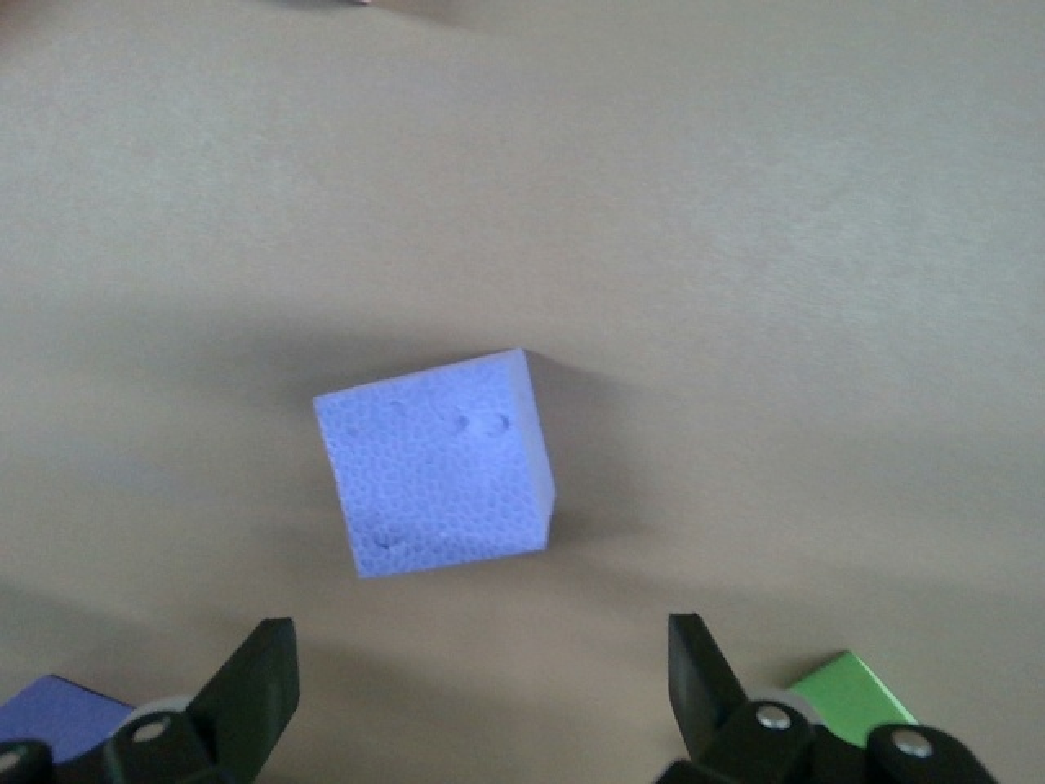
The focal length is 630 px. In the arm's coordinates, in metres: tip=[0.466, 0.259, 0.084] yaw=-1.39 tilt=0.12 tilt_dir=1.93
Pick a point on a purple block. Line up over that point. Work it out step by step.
Purple block: at (56, 711)
Spot straight below the gripper: (523, 514)
Error right in the picture ≈ -0.202 m
Error up in the picture ≈ -0.087 m
Picture right, in the arm's axes = (cos(yaw), sin(yaw)) = (cos(-1.39), sin(-1.39)) = (0.180, -0.984)
Picture up, in the arm's axes = (-sin(yaw), cos(yaw)) = (0.984, 0.180)
Move = error right × picture right + error up × picture up = -0.202 × (0.180, -0.984) + (-0.087) × (0.984, 0.180) = (-0.122, 0.183) m
New position = tip + move = (0.466, 0.259) + (-0.122, 0.183) = (0.344, 0.442) m
Length of the move = √((-0.122)² + 0.183²) = 0.220 m
Lined up before the move (within 0.02 m)? 0.220 ≥ 0.02, so no
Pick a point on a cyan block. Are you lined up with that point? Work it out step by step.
Cyan block: at (436, 453)
Spot straight below the gripper: (523, 514)
Error right in the picture ≈ -0.018 m
Error up in the picture ≈ 0.040 m
Picture right, in the arm's axes = (cos(yaw), sin(yaw)) = (cos(-1.39), sin(-1.39)) = (0.180, -0.984)
Picture up, in the arm's axes = (-sin(yaw), cos(yaw)) = (0.984, 0.180)
Move = error right × picture right + error up × picture up = -0.018 × (0.180, -0.984) + 0.040 × (0.984, 0.180) = (0.036, 0.025) m
New position = tip + move = (0.466, 0.259) + (0.036, 0.025) = (0.502, 0.284) m
Length of the move = √(0.036² + 0.025²) = 0.044 m
Lined up (within 0.02 m)? 0.044 ≥ 0.02, so no
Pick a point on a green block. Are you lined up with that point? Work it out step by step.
Green block: at (843, 690)
Spot straight below the gripper: (523, 514)
Error right in the picture ≈ 0.120 m
Error up in the picture ≈ -0.061 m
Picture right, in the arm's axes = (cos(yaw), sin(yaw)) = (cos(-1.39), sin(-1.39)) = (0.180, -0.984)
Picture up, in the arm's axes = (-sin(yaw), cos(yaw)) = (0.984, 0.180)
Move = error right × picture right + error up × picture up = 0.120 × (0.180, -0.984) + (-0.061) × (0.984, 0.180) = (-0.038, -0.129) m
New position = tip + move = (0.466, 0.259) + (-0.038, -0.129) = (0.428, 0.130) m
Length of the move = √((-0.038)² + (-0.129)²) = 0.134 m
Lined up (within 0.02 m)? 0.134 ≥ 0.02, so no
